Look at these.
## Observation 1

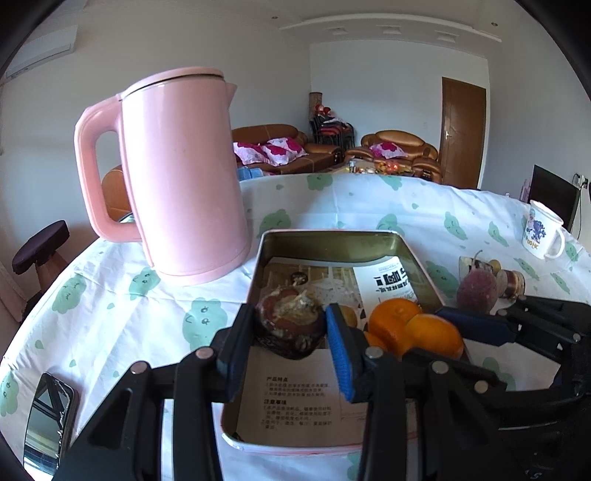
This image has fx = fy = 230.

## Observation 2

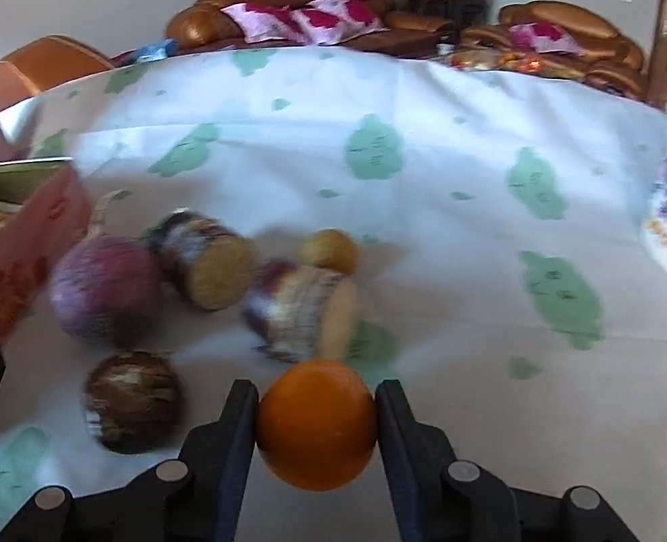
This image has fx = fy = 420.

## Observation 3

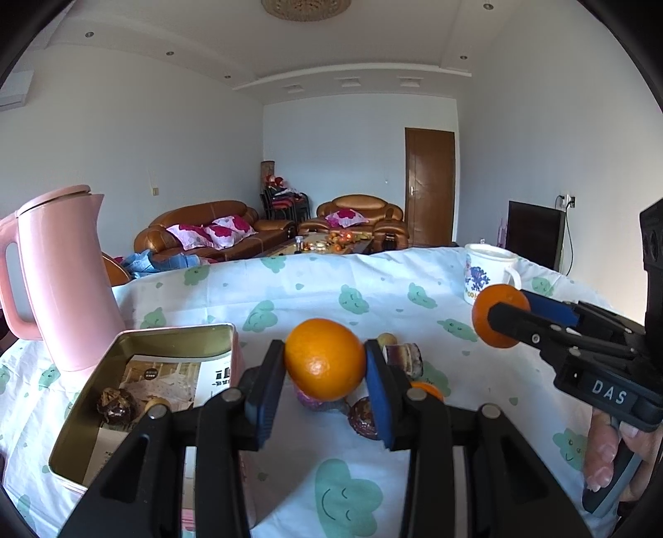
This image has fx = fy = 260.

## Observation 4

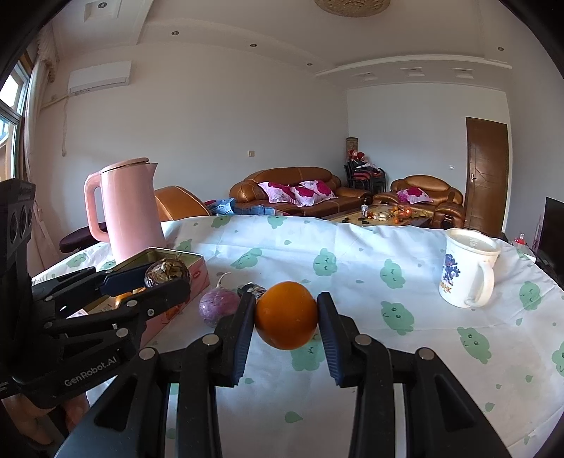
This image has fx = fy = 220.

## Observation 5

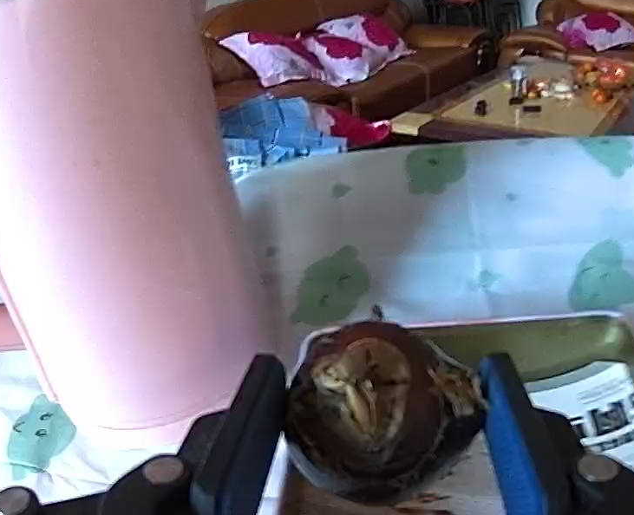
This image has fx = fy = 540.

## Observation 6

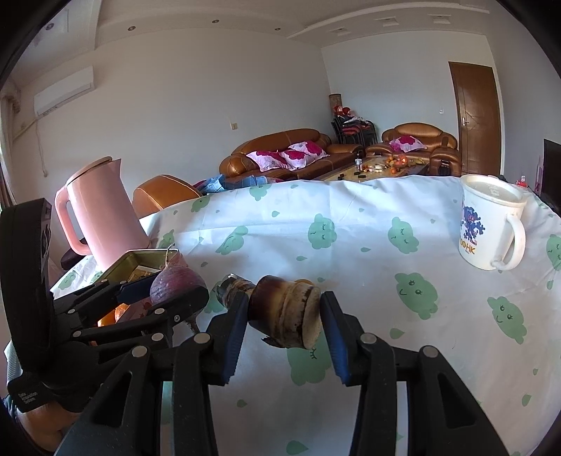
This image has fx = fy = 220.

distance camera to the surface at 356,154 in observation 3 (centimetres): 389.5
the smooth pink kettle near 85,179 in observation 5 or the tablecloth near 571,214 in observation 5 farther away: tablecloth
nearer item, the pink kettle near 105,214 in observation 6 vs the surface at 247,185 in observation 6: pink kettle near 105,214 in observation 6
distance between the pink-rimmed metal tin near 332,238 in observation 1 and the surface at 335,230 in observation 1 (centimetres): 1.0
